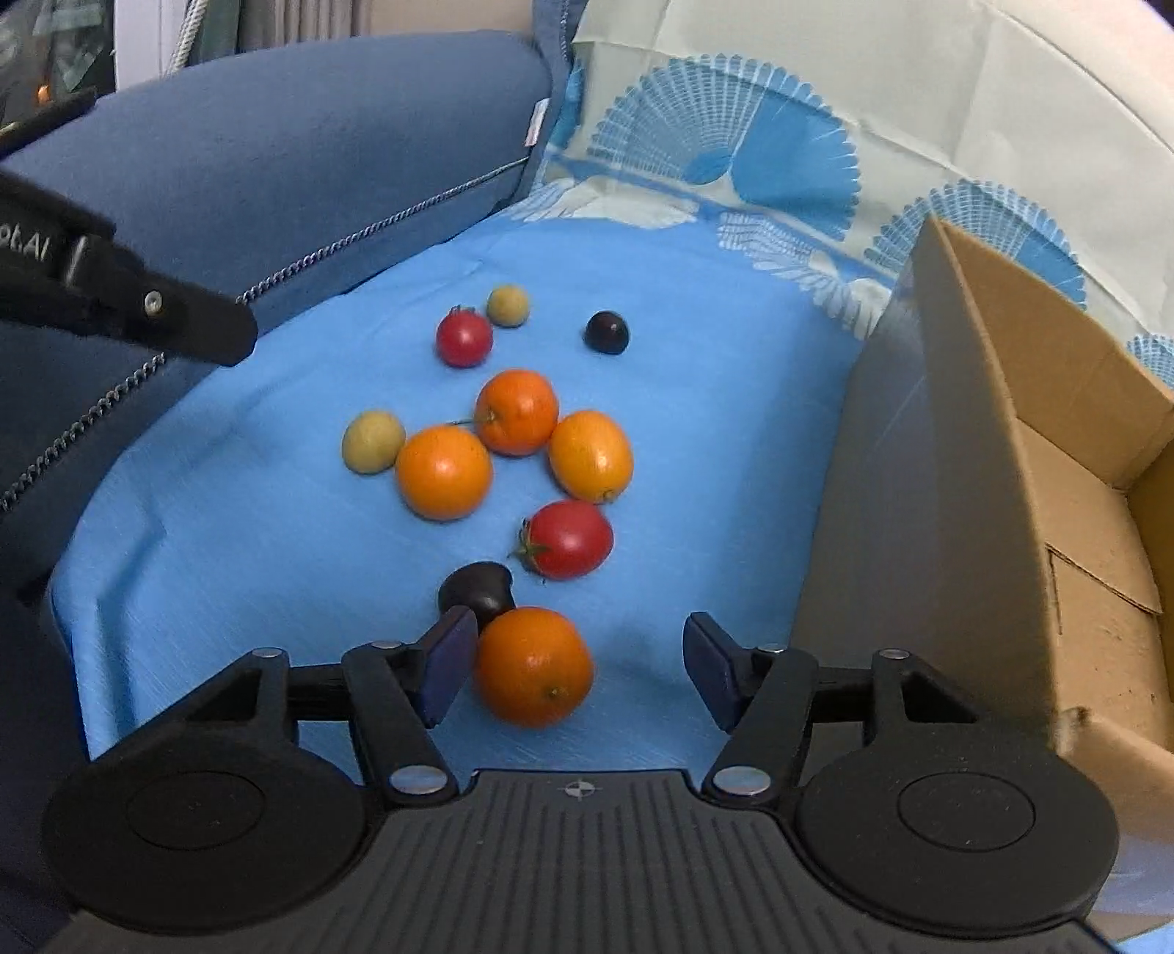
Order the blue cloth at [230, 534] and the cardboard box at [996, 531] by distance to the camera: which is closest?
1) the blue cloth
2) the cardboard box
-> 2)
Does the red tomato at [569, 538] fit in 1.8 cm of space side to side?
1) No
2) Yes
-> 1)
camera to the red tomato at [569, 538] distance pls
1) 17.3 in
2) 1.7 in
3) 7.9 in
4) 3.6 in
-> 3)
